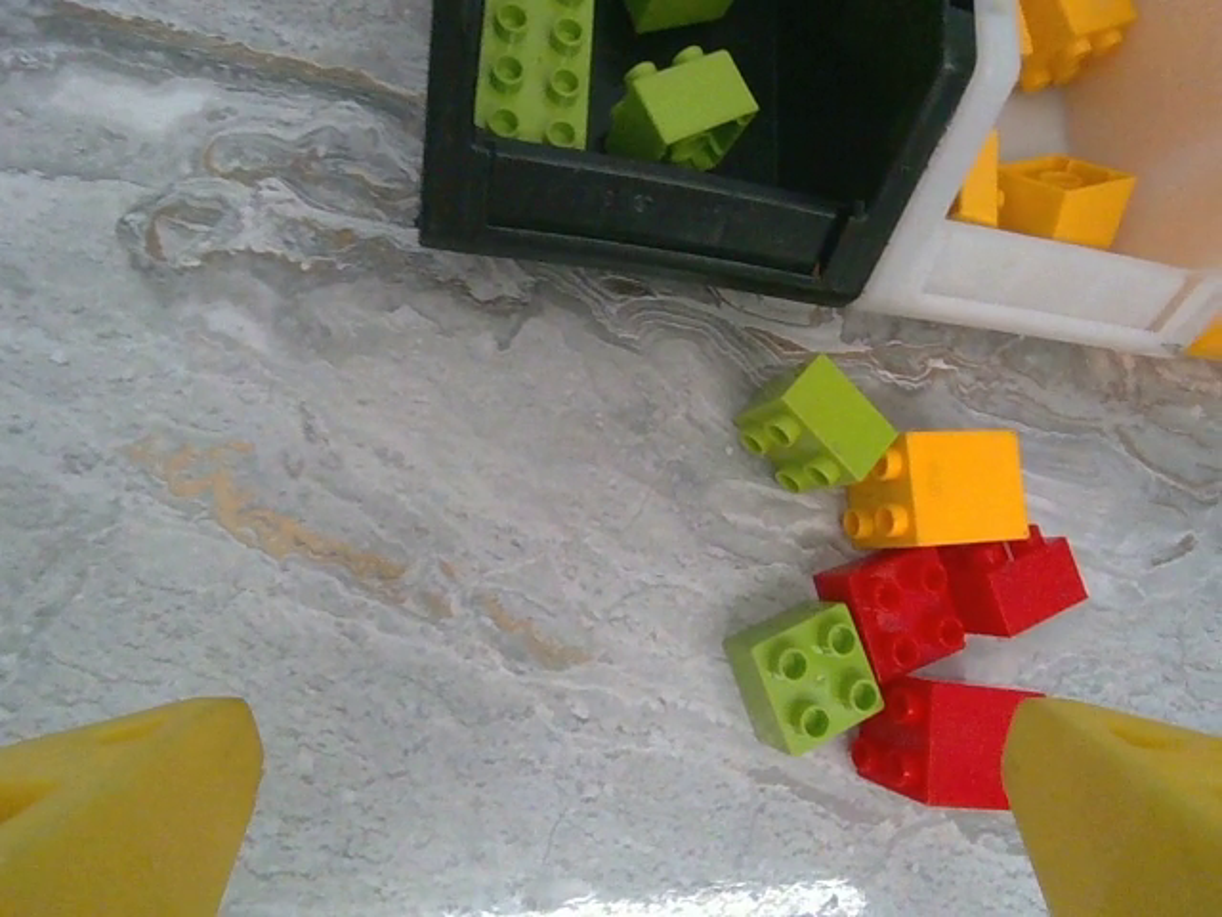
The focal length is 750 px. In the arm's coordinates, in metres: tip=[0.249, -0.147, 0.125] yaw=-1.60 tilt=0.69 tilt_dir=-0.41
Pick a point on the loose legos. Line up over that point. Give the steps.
Loose legos: at (898, 593)
Spot straight below the gripper: (505, 668)
Gap right in the image ≈ 0.107 m
Gap up in the image ≈ 0.020 m
Image right, in the arm's axes = (cos(yaw), sin(yaw)) = (cos(-1.60), sin(-1.60)) = (-0.029, -1.000)
Image up, in the arm's axes = (-sin(yaw), cos(yaw)) = (1.000, -0.029)
Move = gap right * image right + gap up * image up = 0.107 * (-0.029, -1.000) + 0.020 * (1.000, -0.029) = (0.017, -0.108) m
Target = tip + move = (0.249, -0.147) + (0.017, -0.108) = (0.266, -0.255) m
Length of the move = sqrt(0.017^2 + (-0.108)^2) = 0.109 m
Lined up before moving (within 0.02 m)? 0.109 >= 0.02, so no
